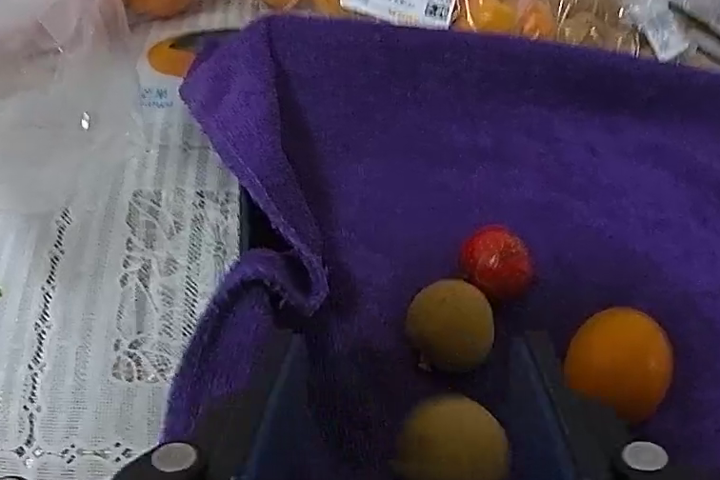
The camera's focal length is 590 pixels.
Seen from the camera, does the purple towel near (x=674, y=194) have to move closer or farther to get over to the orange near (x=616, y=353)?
closer

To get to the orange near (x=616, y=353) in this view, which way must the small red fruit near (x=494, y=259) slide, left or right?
right

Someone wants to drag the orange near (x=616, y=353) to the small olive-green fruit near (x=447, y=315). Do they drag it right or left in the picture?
left

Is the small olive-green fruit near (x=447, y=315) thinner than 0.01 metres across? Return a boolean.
False

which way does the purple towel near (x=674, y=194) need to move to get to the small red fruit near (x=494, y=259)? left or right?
left

